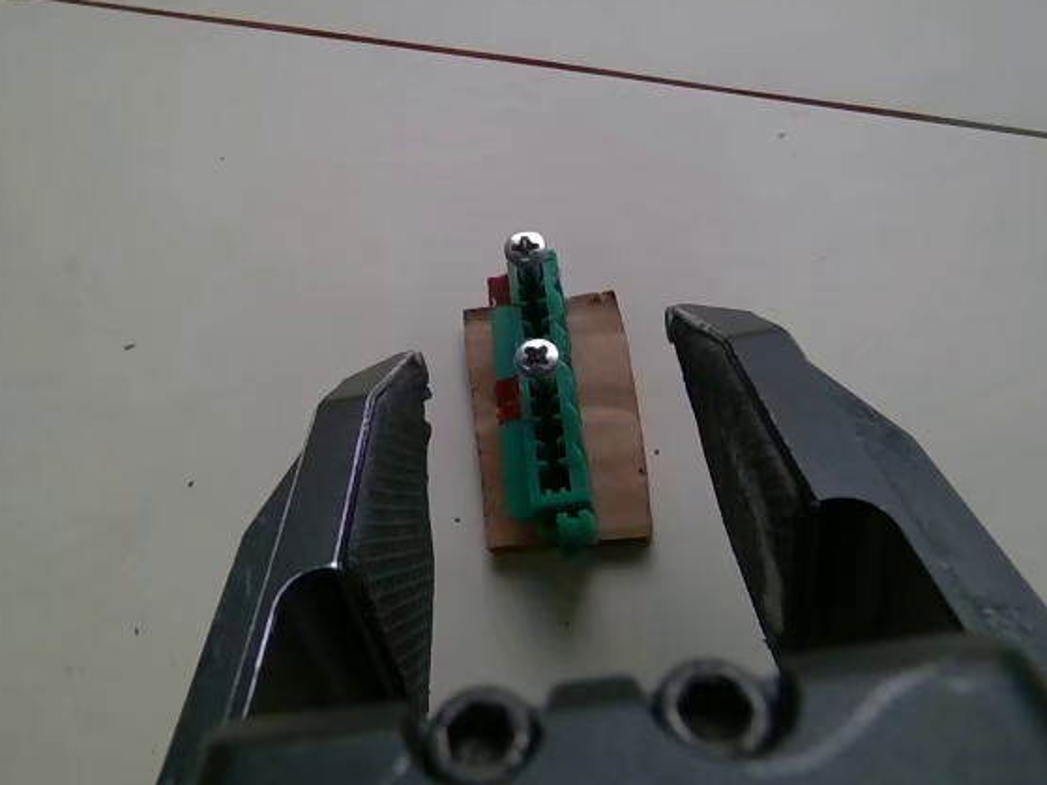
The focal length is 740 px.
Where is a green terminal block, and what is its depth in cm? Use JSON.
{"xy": [545, 469], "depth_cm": 11.2}
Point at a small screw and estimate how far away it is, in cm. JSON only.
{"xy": [538, 356], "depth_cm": 11.1}
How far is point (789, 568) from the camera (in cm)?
6.5
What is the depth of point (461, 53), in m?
0.178
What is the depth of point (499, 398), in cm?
12.4
